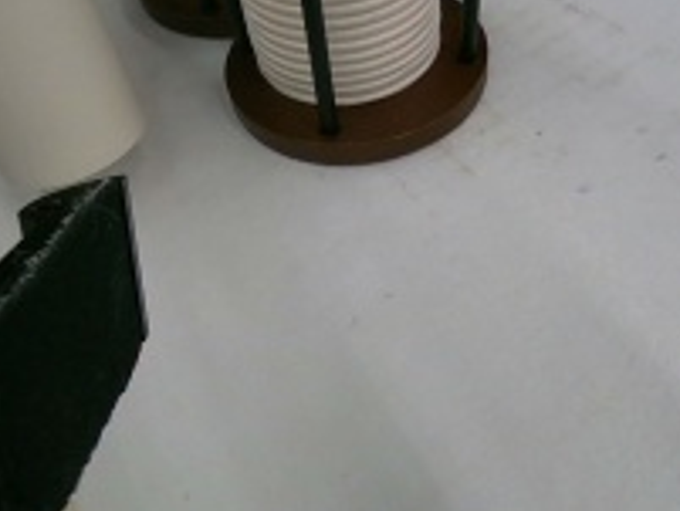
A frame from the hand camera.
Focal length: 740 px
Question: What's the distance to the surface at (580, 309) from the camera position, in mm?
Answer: It's 225 millimeters away.

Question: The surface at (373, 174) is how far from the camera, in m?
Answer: Around 0.270 meters.

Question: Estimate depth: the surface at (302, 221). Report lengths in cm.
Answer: Somewhere near 26.1 centimeters.

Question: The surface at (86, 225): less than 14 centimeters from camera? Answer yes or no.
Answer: yes

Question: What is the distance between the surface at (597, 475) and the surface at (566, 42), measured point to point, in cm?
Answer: Just about 18.6 centimeters.

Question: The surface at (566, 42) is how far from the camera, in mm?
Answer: I'd say 304 millimeters.

